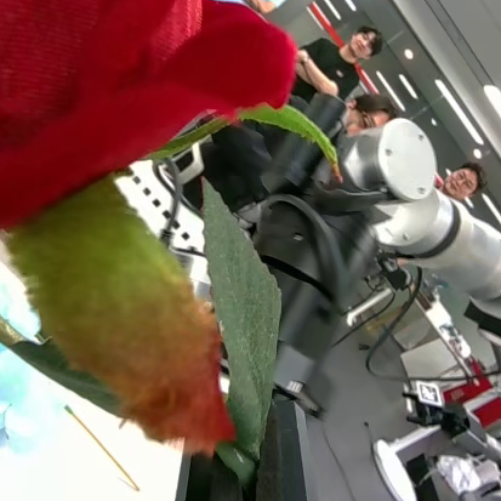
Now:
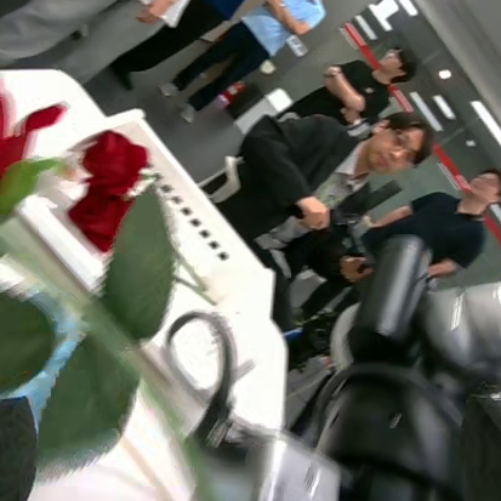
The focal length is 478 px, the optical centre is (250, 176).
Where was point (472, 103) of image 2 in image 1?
[435, 82]
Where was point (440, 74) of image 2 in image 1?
[405, 54]
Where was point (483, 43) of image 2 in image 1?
[446, 22]
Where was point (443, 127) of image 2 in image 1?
[408, 107]
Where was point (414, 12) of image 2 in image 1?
out of view
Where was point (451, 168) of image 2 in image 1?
hidden
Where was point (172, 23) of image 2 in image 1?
hidden
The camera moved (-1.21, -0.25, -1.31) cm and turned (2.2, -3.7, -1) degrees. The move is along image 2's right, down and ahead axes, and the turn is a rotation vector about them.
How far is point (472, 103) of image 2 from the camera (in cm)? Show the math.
Match in image 1: (435, 82)
Lens distortion: small
Corrected for the turn = (435, 82) rotated by (-2.2, 3.7, 1) degrees = (472, 102)
Disparity in y = 102 − 103 = -1 px, too small to triangulate
Depth by eye ≈ 512.8 cm
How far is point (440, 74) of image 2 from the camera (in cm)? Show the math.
Match in image 1: (405, 54)
Lens distortion: small
Corrected for the turn = (405, 54) rotated by (-2.2, 3.7, 1) degrees = (440, 74)
Disparity in x = 440 − 440 = 0 px, too small to triangulate
Depth by eye ≈ 515.4 cm
